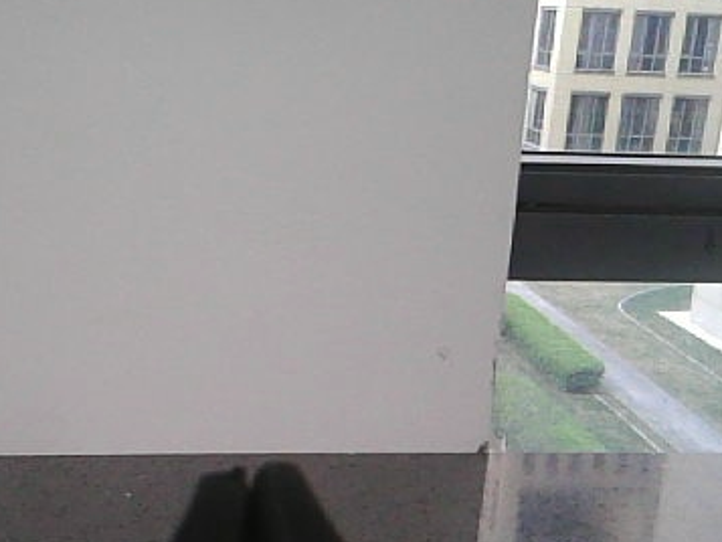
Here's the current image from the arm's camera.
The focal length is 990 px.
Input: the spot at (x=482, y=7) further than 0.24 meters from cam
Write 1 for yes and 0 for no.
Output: 1
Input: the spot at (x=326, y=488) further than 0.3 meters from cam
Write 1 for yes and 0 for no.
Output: 1
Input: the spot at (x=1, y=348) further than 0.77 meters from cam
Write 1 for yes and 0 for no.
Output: 0
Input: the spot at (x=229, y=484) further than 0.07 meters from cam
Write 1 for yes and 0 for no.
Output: 1
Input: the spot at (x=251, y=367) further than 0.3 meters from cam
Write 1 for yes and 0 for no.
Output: 1
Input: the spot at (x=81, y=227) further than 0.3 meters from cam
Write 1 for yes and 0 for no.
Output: 1
